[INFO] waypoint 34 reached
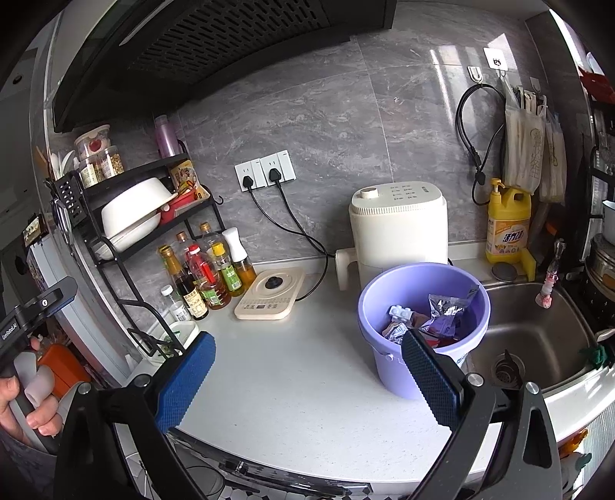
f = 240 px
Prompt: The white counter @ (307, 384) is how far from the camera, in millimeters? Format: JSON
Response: {"estimate_mm": 407}

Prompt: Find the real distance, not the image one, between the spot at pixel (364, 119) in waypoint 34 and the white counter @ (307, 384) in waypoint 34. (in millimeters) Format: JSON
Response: {"estimate_mm": 611}

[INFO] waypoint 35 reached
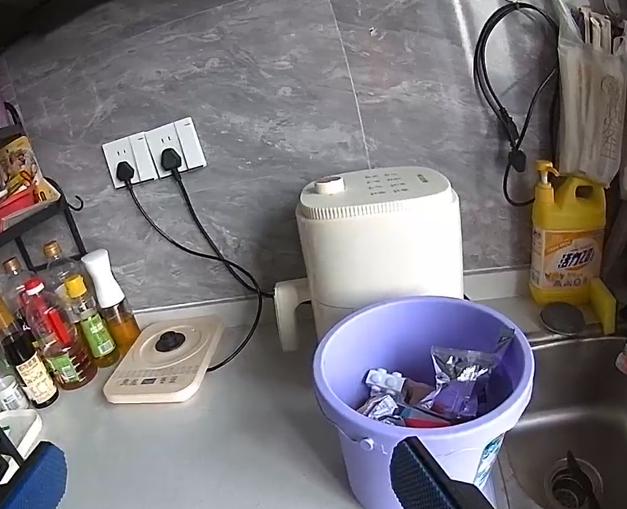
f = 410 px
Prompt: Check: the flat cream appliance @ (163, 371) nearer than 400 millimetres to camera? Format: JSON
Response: {"estimate": false}

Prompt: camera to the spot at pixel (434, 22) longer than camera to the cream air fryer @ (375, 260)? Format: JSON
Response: {"estimate": true}

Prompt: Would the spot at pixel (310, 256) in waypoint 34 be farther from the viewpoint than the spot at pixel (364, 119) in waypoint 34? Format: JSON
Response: {"estimate": true}

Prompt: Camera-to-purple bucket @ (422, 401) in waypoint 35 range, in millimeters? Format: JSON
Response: {"estimate_mm": 372}

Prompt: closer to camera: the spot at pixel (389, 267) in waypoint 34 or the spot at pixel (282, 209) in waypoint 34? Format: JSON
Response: {"estimate": "spot at pixel (389, 267) in waypoint 34"}

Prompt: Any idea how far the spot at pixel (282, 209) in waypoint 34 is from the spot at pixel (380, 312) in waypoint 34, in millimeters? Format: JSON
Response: {"estimate_mm": 436}

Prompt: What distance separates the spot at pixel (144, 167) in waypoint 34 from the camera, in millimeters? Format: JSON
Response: {"estimate_mm": 471}

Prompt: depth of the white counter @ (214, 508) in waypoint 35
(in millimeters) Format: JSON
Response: {"estimate_mm": 379}

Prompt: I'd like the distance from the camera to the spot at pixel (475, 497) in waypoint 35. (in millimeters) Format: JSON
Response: {"estimate_mm": 75}

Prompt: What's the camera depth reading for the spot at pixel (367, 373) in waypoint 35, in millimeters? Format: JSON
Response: {"estimate_mm": 422}

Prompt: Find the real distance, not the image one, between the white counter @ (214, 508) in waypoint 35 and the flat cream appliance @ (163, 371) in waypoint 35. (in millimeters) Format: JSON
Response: {"estimate_mm": 276}

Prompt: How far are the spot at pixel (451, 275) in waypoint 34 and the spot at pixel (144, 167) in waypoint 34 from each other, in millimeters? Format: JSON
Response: {"estimate_mm": 725}

